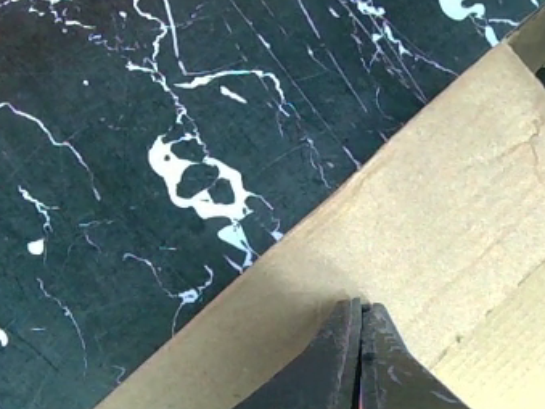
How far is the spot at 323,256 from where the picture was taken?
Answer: 150 mm
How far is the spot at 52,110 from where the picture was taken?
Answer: 249 mm
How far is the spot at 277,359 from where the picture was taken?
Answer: 147 mm
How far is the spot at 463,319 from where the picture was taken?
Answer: 150 mm
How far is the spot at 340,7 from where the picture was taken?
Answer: 251 mm
